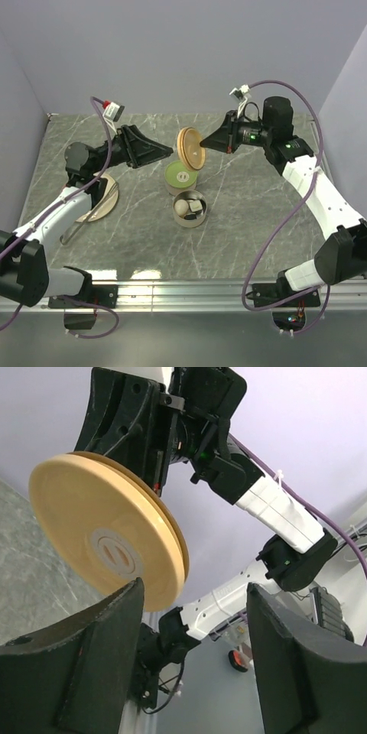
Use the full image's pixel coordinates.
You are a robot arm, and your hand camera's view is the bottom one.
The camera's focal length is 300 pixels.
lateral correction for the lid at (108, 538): left
